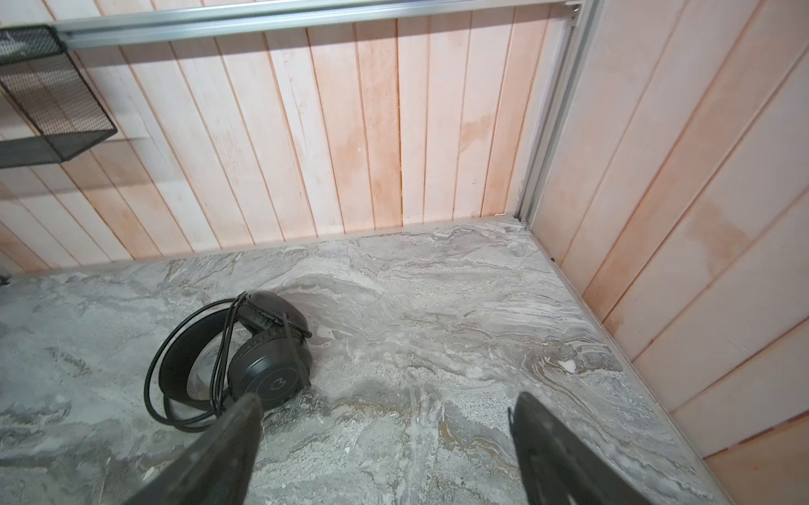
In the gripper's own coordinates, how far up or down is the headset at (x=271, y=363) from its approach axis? Move the gripper 174 mm down.
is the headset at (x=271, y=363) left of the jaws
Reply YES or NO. YES
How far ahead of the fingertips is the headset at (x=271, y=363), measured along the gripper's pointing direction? 177 mm more.
